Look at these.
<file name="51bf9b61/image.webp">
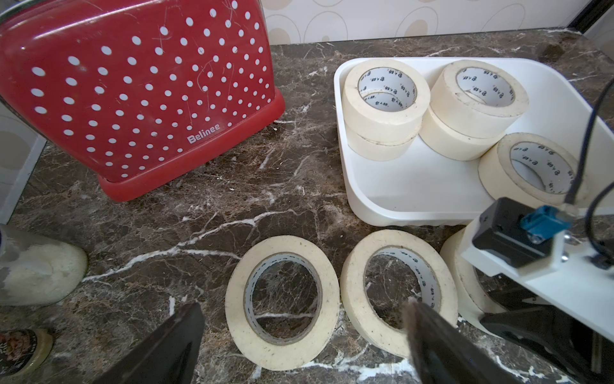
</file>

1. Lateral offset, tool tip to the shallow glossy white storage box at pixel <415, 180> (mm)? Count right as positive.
+166
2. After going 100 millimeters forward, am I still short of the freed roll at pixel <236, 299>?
no
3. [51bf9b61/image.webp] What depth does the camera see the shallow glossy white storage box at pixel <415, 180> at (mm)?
323
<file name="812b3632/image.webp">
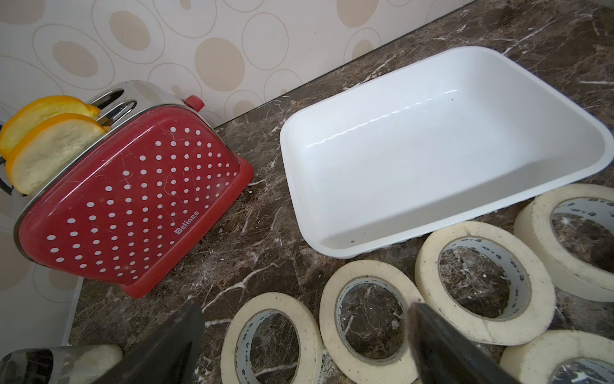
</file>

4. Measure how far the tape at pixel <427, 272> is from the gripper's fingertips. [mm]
202
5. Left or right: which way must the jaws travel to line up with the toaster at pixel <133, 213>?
left
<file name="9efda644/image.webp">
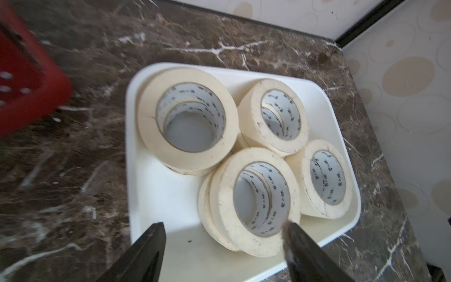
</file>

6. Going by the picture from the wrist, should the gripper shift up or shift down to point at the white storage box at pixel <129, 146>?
up
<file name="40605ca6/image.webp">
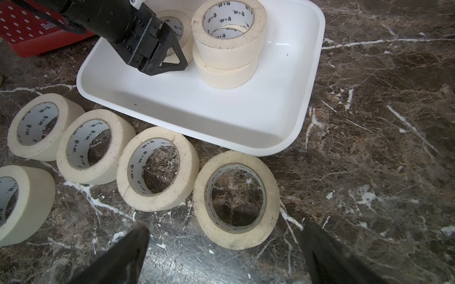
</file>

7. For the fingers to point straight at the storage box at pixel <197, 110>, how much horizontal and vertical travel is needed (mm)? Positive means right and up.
-56, +5
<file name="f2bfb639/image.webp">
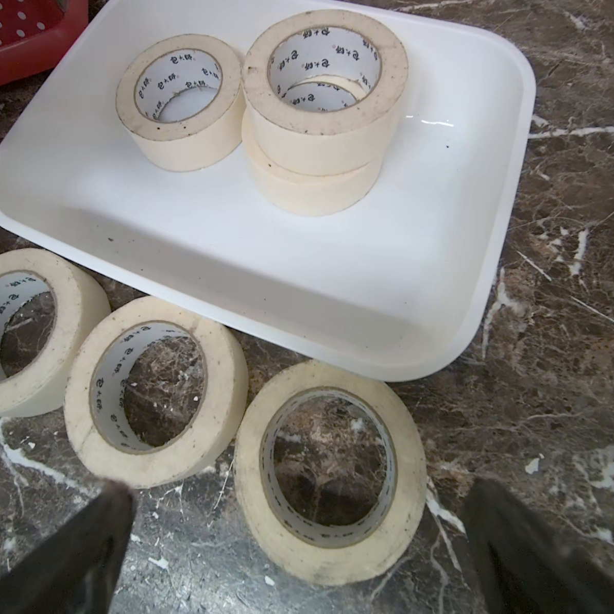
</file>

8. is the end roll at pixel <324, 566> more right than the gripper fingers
yes
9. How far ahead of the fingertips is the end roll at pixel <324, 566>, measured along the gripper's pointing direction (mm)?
45
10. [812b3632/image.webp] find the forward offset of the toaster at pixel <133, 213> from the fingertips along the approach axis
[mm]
175
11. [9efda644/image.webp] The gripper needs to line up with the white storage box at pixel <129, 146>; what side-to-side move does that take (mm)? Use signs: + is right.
-95
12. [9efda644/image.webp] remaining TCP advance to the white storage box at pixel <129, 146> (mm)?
77
